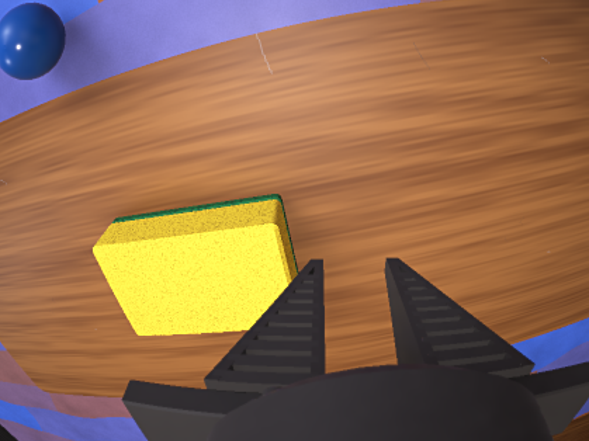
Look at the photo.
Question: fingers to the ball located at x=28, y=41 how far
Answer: 6.7 in

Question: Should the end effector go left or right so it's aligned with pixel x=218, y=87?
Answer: left

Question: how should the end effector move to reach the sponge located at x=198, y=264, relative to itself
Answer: left by 2.8 in / down by 1.9 in / forward by 2.4 in

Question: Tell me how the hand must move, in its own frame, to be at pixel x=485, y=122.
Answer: right by 3.1 in / up by 0.6 in / forward by 4.0 in

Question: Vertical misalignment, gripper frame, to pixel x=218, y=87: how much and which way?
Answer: up by 1.3 in

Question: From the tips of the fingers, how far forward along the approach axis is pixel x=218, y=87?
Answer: 3.8 in

